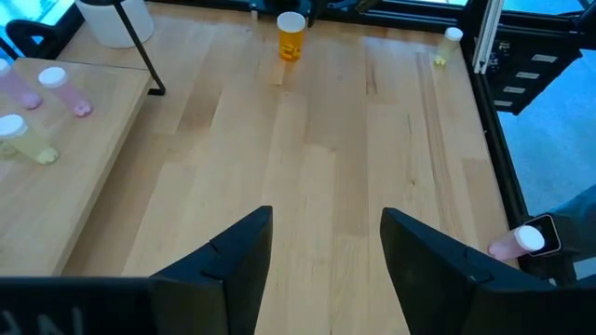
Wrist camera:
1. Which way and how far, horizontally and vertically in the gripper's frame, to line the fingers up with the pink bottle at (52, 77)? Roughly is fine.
29 centimetres left and 4 centimetres up.
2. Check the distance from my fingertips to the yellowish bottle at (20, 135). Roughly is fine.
36 centimetres.
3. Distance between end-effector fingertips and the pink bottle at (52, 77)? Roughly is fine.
39 centimetres.
